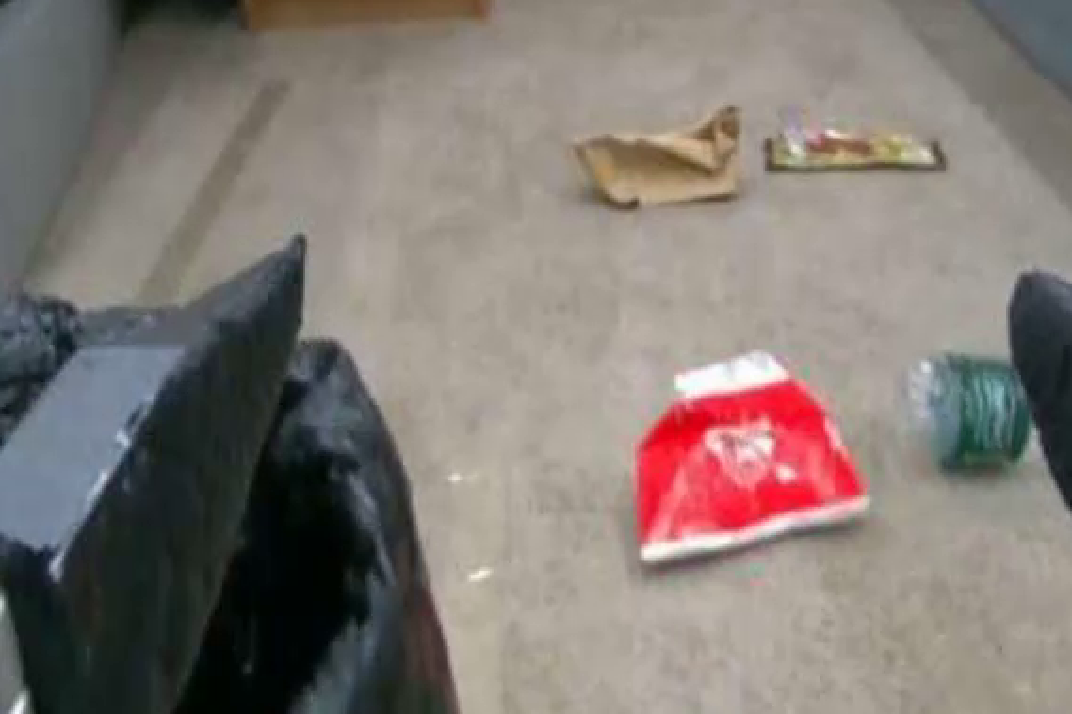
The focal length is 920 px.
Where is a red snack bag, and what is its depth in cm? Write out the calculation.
Pixel: (745, 462)
Endpoints: (637, 474), (838, 429)
Size in the image = √((838 − 637)² + (474 − 429)²) = 206 px
True size ≈ 15.1 cm
Distance = focal length × true size / size in the image = 920 × 15.1 / 206 = 67.4 cm
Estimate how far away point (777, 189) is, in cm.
106.5
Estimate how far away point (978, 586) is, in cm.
62.3
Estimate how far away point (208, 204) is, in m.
1.077
